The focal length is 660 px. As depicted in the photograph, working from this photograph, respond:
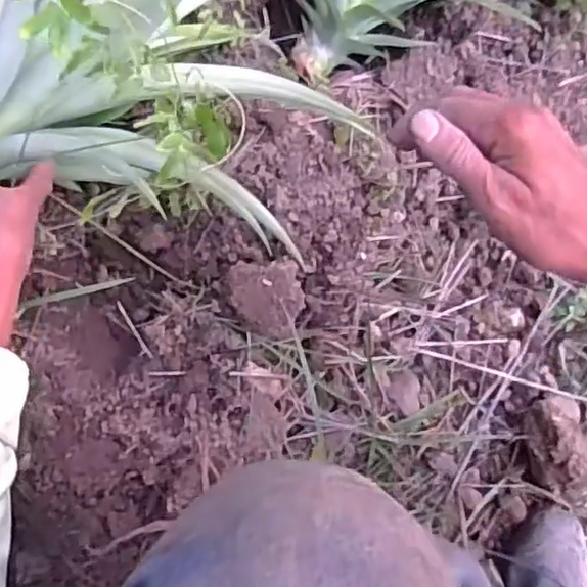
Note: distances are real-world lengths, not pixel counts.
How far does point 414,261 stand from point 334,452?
218mm

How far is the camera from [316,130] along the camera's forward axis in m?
0.646

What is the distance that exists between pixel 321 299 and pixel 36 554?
0.979 feet

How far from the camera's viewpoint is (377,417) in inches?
26.25

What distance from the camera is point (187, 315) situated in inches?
22.98

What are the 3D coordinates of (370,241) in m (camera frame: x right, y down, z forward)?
(0.073, -0.050, 0.614)

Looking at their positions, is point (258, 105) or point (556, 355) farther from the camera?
point (556, 355)

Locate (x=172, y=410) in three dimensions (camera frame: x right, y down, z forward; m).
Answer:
(-0.101, 0.097, 0.565)

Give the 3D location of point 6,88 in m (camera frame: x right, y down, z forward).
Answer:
(-0.198, -0.143, 0.454)

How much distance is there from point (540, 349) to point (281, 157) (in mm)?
393

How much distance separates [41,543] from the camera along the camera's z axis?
0.505m

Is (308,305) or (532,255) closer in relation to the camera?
(532,255)

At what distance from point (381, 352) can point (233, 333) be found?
17.9cm

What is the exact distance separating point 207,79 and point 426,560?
0.339 meters

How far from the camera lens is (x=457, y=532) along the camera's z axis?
71.9cm

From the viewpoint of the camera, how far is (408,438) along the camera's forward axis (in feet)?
2.277

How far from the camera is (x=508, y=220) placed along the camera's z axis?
33.8 centimetres

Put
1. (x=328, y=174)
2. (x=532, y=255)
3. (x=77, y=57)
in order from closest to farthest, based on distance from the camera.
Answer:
(x=532, y=255) → (x=77, y=57) → (x=328, y=174)

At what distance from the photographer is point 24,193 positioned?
462mm

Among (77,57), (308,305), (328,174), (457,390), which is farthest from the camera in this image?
(457,390)

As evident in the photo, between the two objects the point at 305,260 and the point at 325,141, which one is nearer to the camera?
the point at 305,260

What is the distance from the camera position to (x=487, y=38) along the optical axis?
2.510 feet

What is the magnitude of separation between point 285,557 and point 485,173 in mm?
226
